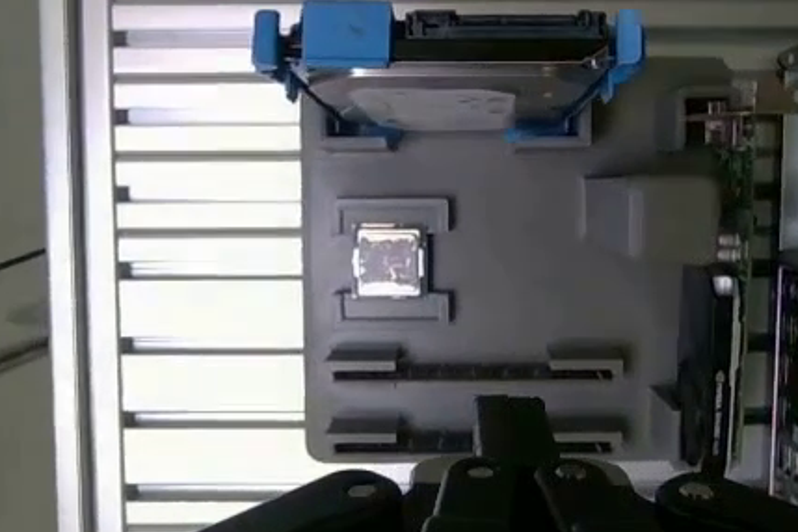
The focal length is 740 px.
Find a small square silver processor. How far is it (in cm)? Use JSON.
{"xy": [387, 253], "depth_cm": 35.8}
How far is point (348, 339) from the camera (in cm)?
36.8
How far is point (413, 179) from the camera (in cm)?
36.5
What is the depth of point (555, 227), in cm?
36.7
